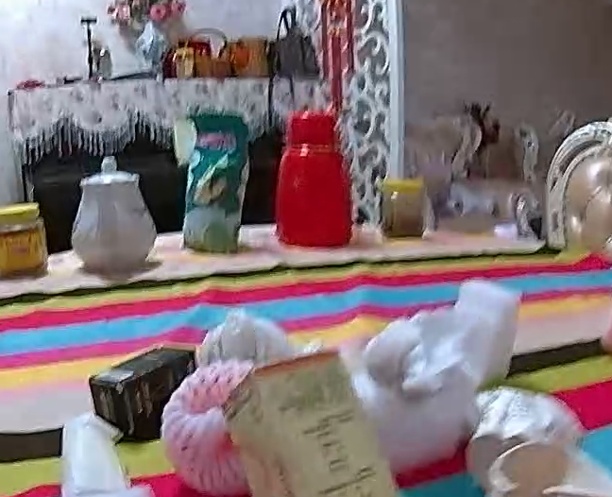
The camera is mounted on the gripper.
(1) Which has the lower depth value, the spot at (297,44) or the spot at (138,491)?
(A) the spot at (297,44)
(B) the spot at (138,491)
Solution: B
(2) Estimate the distance that separates the spot at (203,44) and the spot at (241,271).
(A) 1.2m
(B) 0.6m
(C) 2.4m
Solution: C
(3) I need to know which of the spot at (129,377) and the spot at (17,65) is farther from the camera.
(A) the spot at (129,377)
(B) the spot at (17,65)
Solution: B
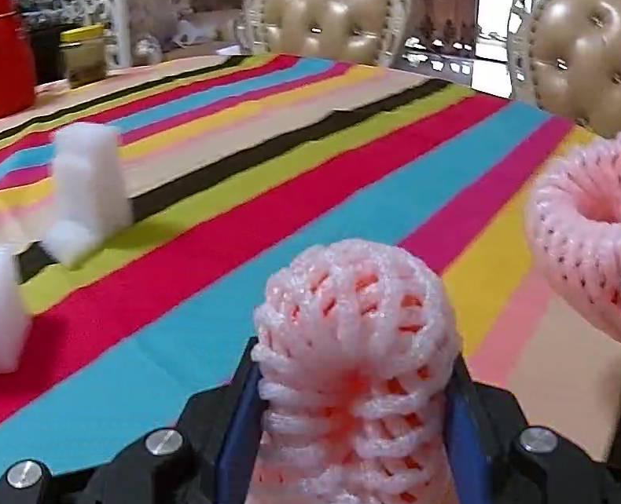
(4) Which has the lower depth value, the spot at (305,271) or the spot at (303,149)?
(A) the spot at (303,149)
(B) the spot at (305,271)
Solution: B
(5) Estimate the distance that separates the spot at (305,271) and the spot at (619,256). No need to be exact.
Solution: 0.1m
(6) I need to know which of the spot at (145,95) and the spot at (477,290) is farther from the camera.
(A) the spot at (477,290)
(B) the spot at (145,95)
Solution: B
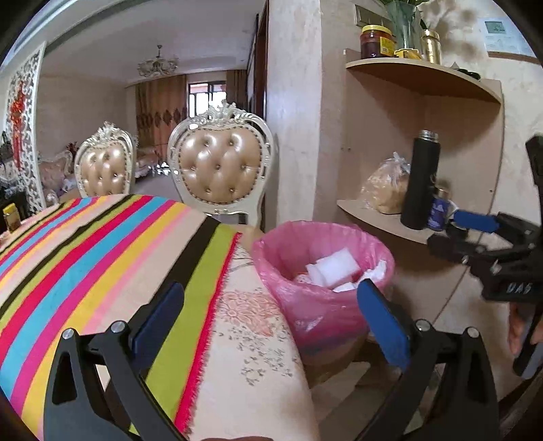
(7) Which has the lower depth value, the spot at (215,75) or the spot at (204,165)?
(A) the spot at (204,165)
(B) the spot at (215,75)
Solution: A
(8) Estimate the distance that separates the spot at (204,165) and the spot at (304,92).
(A) 0.6m
(B) 1.3m
(C) 0.3m
Solution: A
(9) I need to know which of the spot at (407,178) and the spot at (349,329) is farther from the camera.
(A) the spot at (349,329)
(B) the spot at (407,178)
Solution: B
